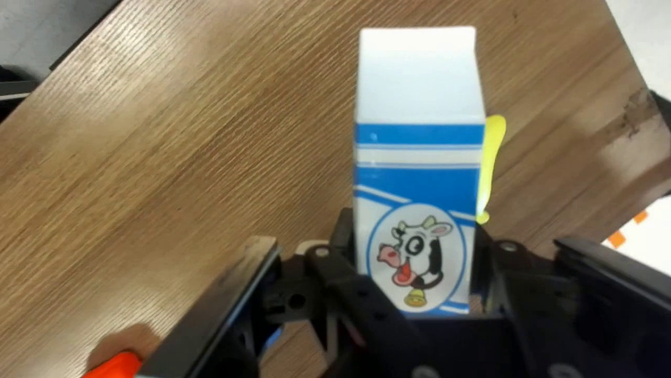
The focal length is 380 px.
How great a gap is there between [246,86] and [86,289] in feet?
0.723

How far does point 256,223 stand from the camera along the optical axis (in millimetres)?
335

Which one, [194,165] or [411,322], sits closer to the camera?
[411,322]

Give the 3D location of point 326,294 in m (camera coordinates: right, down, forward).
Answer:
(-0.003, 0.030, 0.110)

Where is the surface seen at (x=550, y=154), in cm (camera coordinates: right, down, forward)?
(19.7, -3.4, 35.6)

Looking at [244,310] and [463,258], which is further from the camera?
[463,258]

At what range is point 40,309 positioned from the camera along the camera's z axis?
1.073ft

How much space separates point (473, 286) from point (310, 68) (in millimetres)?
219

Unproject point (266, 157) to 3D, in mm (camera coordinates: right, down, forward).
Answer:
(-59, -27, 317)

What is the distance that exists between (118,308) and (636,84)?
50.2 centimetres

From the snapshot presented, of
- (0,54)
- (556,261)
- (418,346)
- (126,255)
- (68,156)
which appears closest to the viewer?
(418,346)

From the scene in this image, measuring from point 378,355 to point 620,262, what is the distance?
0.281ft

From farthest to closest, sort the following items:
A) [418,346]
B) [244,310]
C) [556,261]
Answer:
[556,261] → [244,310] → [418,346]

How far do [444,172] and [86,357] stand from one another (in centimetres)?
38.1

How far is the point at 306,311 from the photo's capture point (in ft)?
0.385

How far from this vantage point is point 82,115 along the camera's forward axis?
284 millimetres

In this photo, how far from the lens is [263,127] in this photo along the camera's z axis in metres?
0.309

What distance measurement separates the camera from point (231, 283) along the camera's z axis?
106mm

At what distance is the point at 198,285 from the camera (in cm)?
34.5

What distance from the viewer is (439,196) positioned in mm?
121

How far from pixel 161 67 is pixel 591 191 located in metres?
0.399

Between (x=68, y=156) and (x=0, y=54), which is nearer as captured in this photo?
(x=68, y=156)

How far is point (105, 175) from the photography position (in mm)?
301
